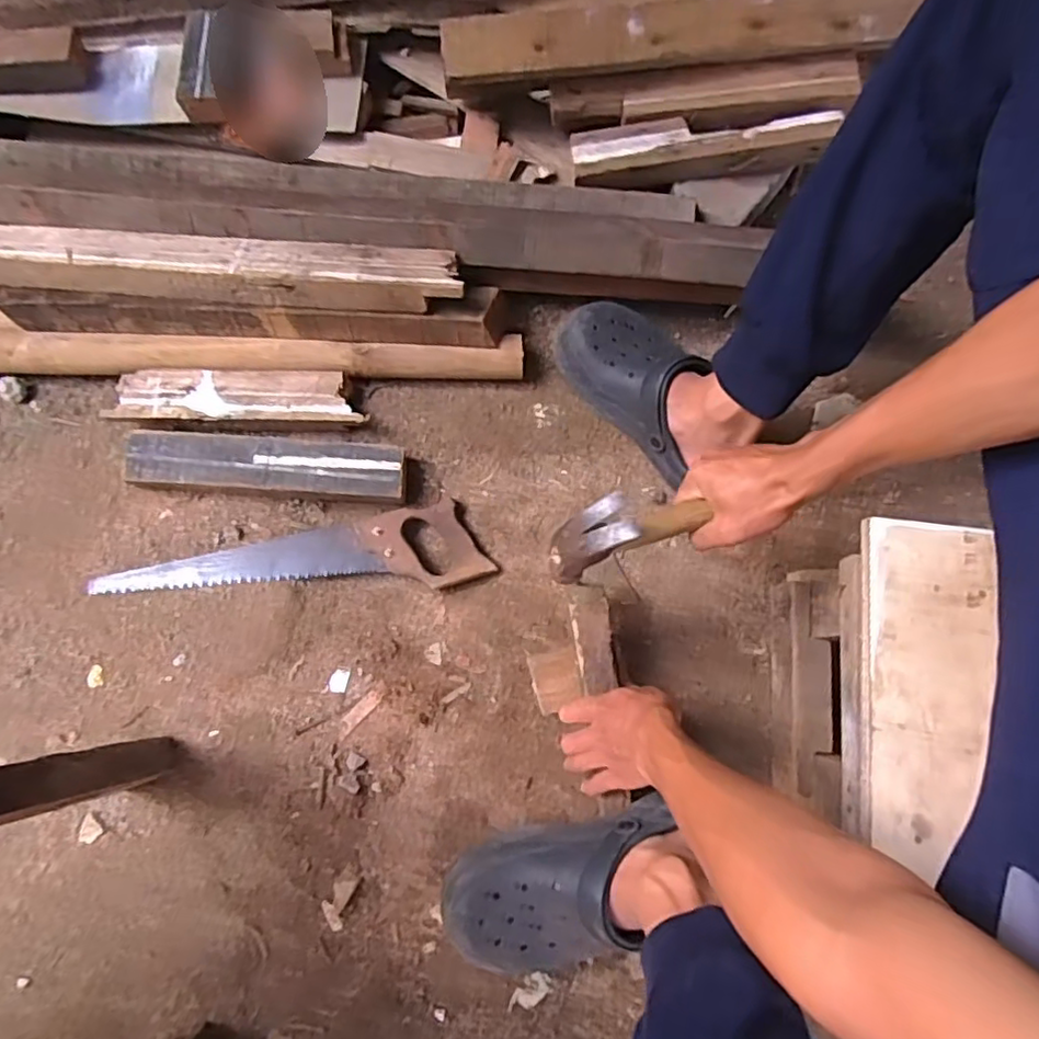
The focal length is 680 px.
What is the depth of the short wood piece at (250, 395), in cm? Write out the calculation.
Edge pixels: (101, 415), (366, 416)
Real size ≈ 30.1 cm
Apparent size = sqrt((366 - 101)^2 + (416 - 415)^2) = 265 px
Distance from the camera = focal length * real size / apparent size = 680 * 30.1 / 265 = 77.2 cm
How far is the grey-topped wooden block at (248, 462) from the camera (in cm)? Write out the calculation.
Edge pixels: (125, 453), (405, 476)
Real size ≈ 31.2 cm
Apparent size = sqrt((405 - 125)^2 + (476 - 453)^2) = 281 px
Distance from the camera = focal length * real size / apparent size = 680 * 31.2 / 281 = 75.5 cm
